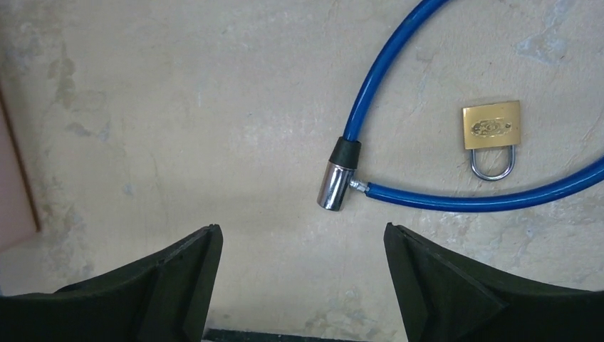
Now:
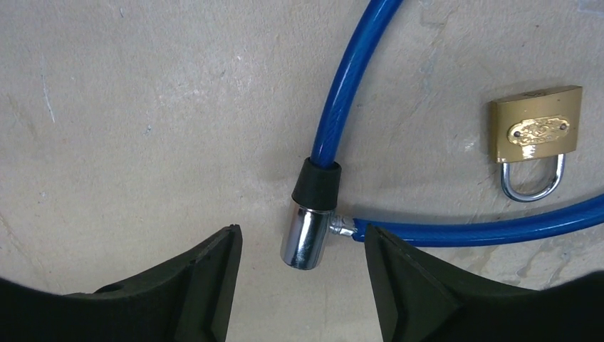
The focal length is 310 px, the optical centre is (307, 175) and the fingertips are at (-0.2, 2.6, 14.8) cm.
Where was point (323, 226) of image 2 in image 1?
[346, 178]
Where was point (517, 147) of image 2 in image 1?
[478, 138]
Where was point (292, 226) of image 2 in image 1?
[326, 179]
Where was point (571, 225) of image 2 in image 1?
[531, 200]
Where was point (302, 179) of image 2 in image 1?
[335, 149]
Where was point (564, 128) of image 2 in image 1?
[508, 127]
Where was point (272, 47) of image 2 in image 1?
[328, 69]
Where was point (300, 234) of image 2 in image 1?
[331, 184]
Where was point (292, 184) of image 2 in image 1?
[330, 152]
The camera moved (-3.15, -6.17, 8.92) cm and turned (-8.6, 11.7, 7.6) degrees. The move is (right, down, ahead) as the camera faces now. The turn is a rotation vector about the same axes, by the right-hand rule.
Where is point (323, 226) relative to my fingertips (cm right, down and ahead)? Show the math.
Same point in image 1: (346, 178)
Lens distortion: small
Without the rotation = (346, 178) rotated by (8.6, -11.7, -7.6) degrees = (280, 130)
Disparity in y = 130 - 226 = -96 px
Pixels from centre = 130 - 175 = -45 px
Depth = (focal length * move down - pixels from centre * move ahead) / disparity = (310 * (-6.17) - (-45) * 8.92) / (-96) = (-1912.7 - (-401.4)) / (-96) = -1511.3 / (-96) = 15.7 cm
Right of the camera = (x - centre x) * depth / focal length = (323 - 307) * 15.7 / 310 = 0.8 cm
Down from the camera = (y - centre y) * depth / focal length = (226 - 175) * 15.7 / 310 = 2.6 cm
Offset = (right, down, depth) - fingertips = (0.8, 2.6, 15.7) - (-0.2, 2.6, 14.8) = (1.0, 0.0, 0.9) cm
Would the fingertips close on that exact spot? maybe
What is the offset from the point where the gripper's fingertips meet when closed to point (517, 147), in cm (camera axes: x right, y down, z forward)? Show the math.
Same point in image 1: (478, 138)
Lens distortion: small
Without the rotation = (478, 138) rotated by (8.6, -11.7, -7.6) degrees = (398, 77)
Disparity in x = 398 - 517 = -119 px
Pixels from centre = 398 - 307 = 91 px
Depth = (focal length * move right - pixels from centre * move ahead) / disparity = (310 * (-3.15) - 91 * 8.92) / (-119) = (-976.5 - 811.72) / (-119) = -1788.22 / (-119) = 15.0 cm
Right of the camera = (x - centre x) * depth / focal length = (517 - 307) * 15.0 / 310 = 10.2 cm
Down from the camera = (y - centre y) * depth / focal length = (147 - 175) * 15.0 / 310 = -1.4 cm
Offset = (right, down, depth) - fingertips = (10.2, -1.4, 15.0) - (-0.2, 2.6, 14.8) = (10.4, -4.0, 0.2) cm
Would the fingertips close on that exact spot? no
